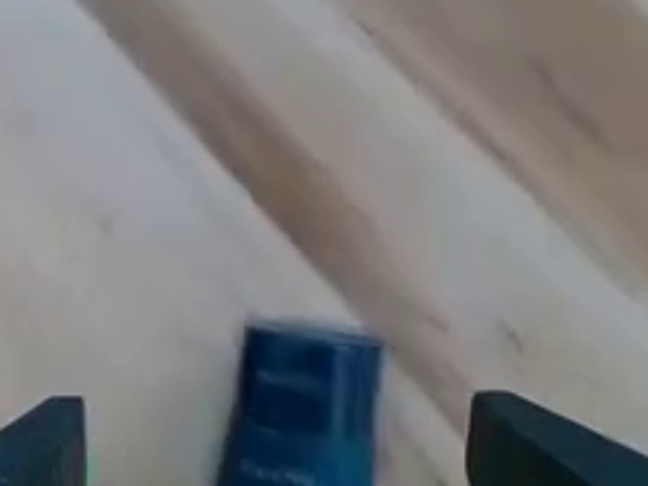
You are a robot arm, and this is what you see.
Question: Work out which of the surface at (30, 257) and the surface at (489, 429) is closer to the camera.
A) the surface at (30, 257)
B) the surface at (489, 429)
Answer: B

Question: How far off is the surface at (138, 144) from whoever took this picture?
A) 78 centimetres
B) 12 centimetres
C) 42 centimetres
D) 23 centimetres
Answer: D

Question: am i right that the surface at (501, 449) is further from camera than the surface at (120, 42)
A) No
B) Yes
Answer: A

Question: At what distance from the camera does the surface at (42, 333) appear?
A) 35 centimetres
B) 22 centimetres
Answer: B

Question: How far away does the surface at (568, 225) sit from the point where this was shot?
A) 13 centimetres
B) 20 centimetres
Answer: B

Question: The surface at (42, 333) is how far from the surface at (501, 449)?
A) 7 centimetres
B) 15 centimetres
Answer: B

